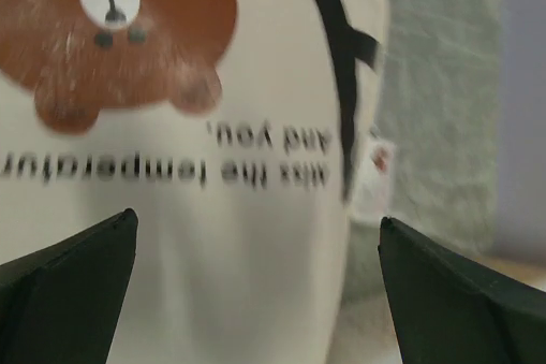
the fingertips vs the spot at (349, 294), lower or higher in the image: higher
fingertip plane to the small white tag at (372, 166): 14.4 cm
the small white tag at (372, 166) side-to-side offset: 8.5 cm right
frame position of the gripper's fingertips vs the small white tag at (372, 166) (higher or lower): lower
